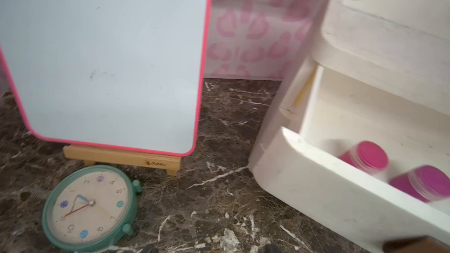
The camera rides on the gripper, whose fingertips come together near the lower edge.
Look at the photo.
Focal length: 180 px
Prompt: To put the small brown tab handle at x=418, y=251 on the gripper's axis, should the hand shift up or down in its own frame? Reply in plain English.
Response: In gripper coordinates, the vertical direction toward the small brown tab handle at x=418, y=251 is down.

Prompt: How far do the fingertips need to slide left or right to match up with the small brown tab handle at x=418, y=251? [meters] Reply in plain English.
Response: Seen from the wrist camera, the small brown tab handle at x=418, y=251 is offset from the fingertips by 0.154 meters to the right.

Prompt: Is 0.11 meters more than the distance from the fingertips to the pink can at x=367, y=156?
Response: no

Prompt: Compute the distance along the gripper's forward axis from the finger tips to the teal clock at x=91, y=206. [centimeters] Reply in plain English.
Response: In the gripper's forward direction, the gap from the tips to the teal clock at x=91, y=206 measures 14.7 centimeters.

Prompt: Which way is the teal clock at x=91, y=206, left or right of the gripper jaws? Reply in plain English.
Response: The teal clock at x=91, y=206 lies to the gripper's left.

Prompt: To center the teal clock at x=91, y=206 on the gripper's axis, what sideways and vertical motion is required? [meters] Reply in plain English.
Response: The alignment correction needed for the teal clock at x=91, y=206 in the gripper's frame is 0.185 meters to the left and 0.106 meters down.

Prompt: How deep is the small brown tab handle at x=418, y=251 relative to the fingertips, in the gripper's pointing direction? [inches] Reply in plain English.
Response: The forward offset of the small brown tab handle at x=418, y=251 from the gripper's fingertips along the approach axis is 0.9 inches.

